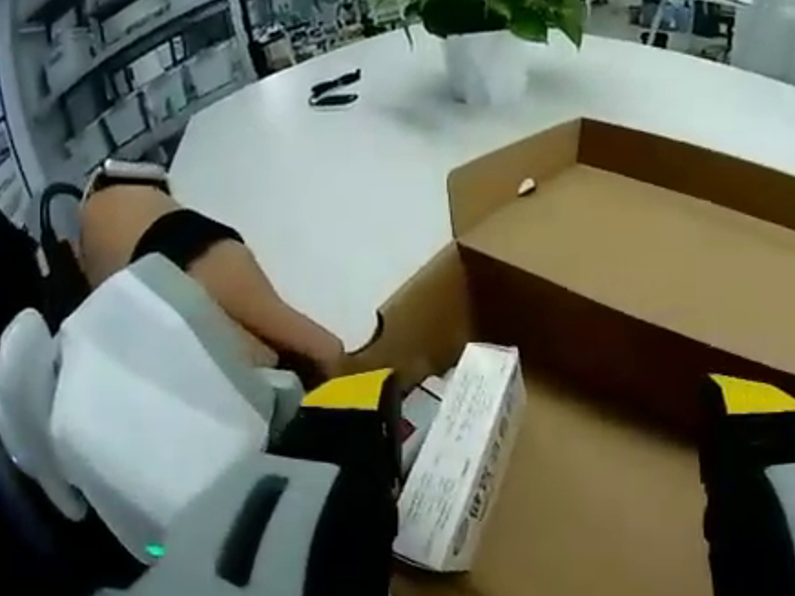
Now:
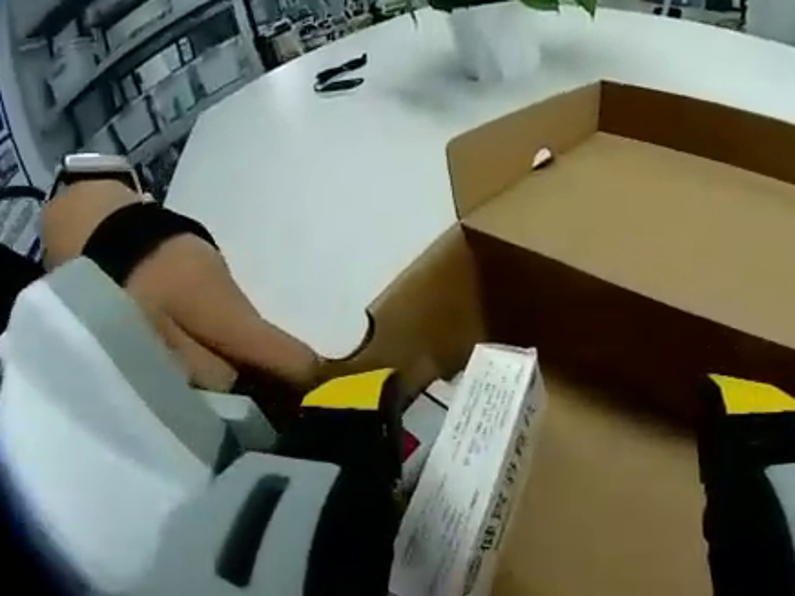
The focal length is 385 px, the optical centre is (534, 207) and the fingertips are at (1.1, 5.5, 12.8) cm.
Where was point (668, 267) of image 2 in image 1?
[633, 285]
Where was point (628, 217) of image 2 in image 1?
[600, 242]
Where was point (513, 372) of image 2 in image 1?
[498, 366]
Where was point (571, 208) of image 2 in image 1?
[556, 234]
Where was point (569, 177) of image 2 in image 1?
[552, 204]
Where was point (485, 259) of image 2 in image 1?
[477, 273]
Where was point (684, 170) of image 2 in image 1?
[656, 201]
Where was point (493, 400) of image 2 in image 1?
[481, 388]
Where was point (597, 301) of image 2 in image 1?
[572, 311]
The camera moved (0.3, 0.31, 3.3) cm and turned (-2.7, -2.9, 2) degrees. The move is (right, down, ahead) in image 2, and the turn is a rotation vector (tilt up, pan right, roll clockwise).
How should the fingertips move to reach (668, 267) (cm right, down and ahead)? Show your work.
In image 1: (633, 285)
Lens distortion: too large to triangulate
Depth: about 15.0 cm
Right of the camera: about 5.5 cm
Down from the camera: about 2.4 cm
From the fingertips = (right, down, depth) - fingertips = (5.5, 2.4, 15.0) - (1.1, 5.5, 12.8) = (4.4, -3.1, 2.2) cm
Between the fingers? no
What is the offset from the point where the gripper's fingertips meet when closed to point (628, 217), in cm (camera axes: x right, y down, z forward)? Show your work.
In image 1: (600, 242)
Lens distortion: small
Corrected for the turn = (600, 242) rotated by (2.7, 2.9, -2) degrees = (621, 221)
Parallax in x = 621 - 628 = -7 px, too small to triangulate
Depth: about 18.2 cm
Right of the camera = (x - centre x) * depth / focal length = (628 - 534) * 18.2 / 385 = 4.4 cm
Down from the camera = (y - centre y) * depth / focal length = (217 - 207) * 18.2 / 385 = 0.5 cm
From the fingertips = (right, down, depth) - fingertips = (4.4, 0.5, 18.2) - (1.1, 5.5, 12.8) = (3.3, -5.0, 5.4) cm
Between the fingers? no
